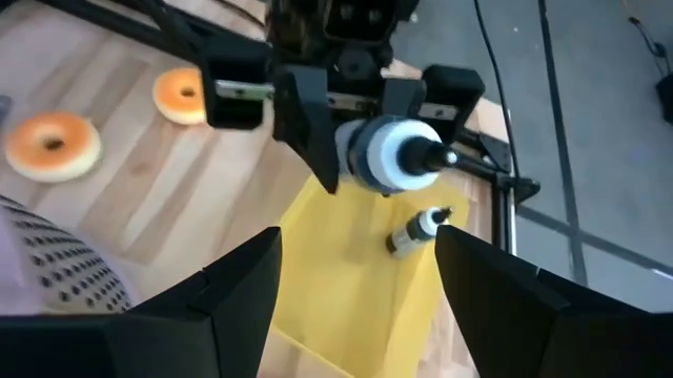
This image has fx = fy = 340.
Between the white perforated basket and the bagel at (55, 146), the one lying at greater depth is the bagel.
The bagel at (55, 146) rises 3.0 centimetres from the table.
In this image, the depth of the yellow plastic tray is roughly 39.7 centimetres.
